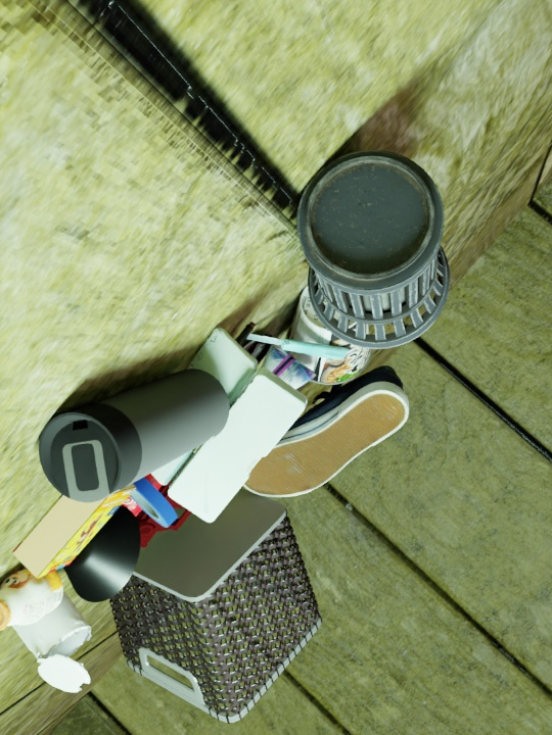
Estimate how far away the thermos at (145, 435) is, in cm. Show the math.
Edge pixels: (43, 469), (229, 403)
True size across the line of sight: about 19.2 cm
Size in pixels = sqrt((229 - 43)^2 + (469 - 403)^2) = 197 px
Focal length: about 940 px
Depth = focal length * true size / size in pixels = 940 * 19.2 / 197 = 91.6 cm
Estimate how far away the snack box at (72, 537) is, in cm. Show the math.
Edge pixels: (124, 488), (43, 577)
True size across the line of sight: about 13.7 cm
Size in pixels = sqrt((124 - 43)^2 + (577 - 488)^2) = 120 px
Depth = focal length * true size / size in pixels = 940 * 13.7 / 120 = 107.3 cm
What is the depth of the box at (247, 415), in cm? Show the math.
Edge pixels: (269, 372), (169, 497)
True size across the line of sight: about 17.9 cm
Size in pixels = sqrt((269 - 169)^2 + (497 - 372)^2) = 160 px
Depth = focal length * true size / size in pixels = 940 * 17.9 / 160 = 105.2 cm
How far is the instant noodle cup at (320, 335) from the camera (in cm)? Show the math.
Edge pixels: (298, 299), (366, 366)
True size across the line of sight: about 13.1 cm
Size in pixels = sqrt((366 - 298)^2 + (366 - 299)^2) = 95 px
Depth = focal length * true size / size in pixels = 940 * 13.1 / 95 = 129.6 cm
